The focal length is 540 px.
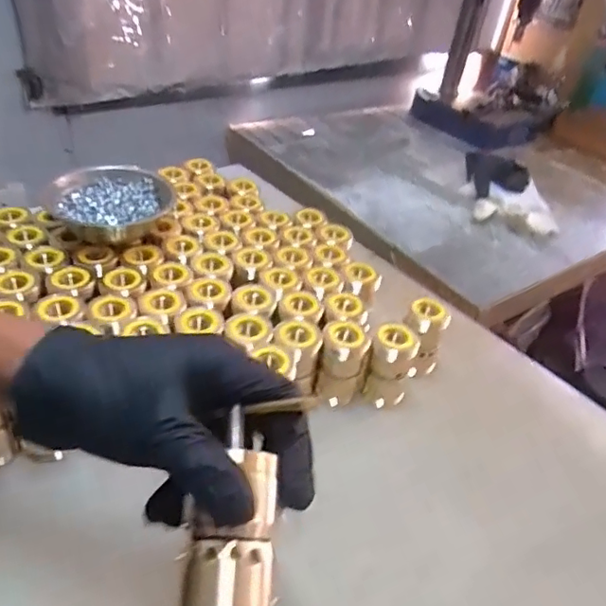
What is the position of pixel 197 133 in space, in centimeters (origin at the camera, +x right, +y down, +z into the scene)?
(-20.5, -33.0, 105.4)

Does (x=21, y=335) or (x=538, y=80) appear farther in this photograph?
(x=538, y=80)

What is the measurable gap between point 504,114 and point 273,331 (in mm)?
1017

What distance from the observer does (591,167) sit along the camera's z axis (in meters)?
1.18

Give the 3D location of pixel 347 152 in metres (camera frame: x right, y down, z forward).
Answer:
(0.083, -0.282, 1.022)

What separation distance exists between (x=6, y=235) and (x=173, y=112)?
0.53 meters

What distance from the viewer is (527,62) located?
4.994 ft

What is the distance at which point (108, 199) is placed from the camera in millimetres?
569

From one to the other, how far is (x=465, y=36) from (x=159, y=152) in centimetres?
79.7

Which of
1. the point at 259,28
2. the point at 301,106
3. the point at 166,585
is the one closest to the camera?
the point at 166,585

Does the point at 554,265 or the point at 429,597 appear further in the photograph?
the point at 554,265

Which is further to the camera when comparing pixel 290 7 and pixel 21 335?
pixel 290 7

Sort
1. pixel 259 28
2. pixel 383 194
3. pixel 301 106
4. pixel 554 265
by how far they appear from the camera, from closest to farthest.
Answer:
1. pixel 554 265
2. pixel 383 194
3. pixel 259 28
4. pixel 301 106

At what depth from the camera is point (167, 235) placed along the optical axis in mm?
570

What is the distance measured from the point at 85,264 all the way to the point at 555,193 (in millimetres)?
908

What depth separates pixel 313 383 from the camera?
0.50 meters

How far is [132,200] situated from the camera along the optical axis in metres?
0.57

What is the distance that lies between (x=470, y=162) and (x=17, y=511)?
0.92 metres

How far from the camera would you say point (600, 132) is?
1364 millimetres

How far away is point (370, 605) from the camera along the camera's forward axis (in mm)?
362

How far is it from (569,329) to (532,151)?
786mm

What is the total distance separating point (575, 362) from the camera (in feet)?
5.60

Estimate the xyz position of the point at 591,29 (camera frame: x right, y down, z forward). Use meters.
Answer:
(0.735, -0.697, 1.386)
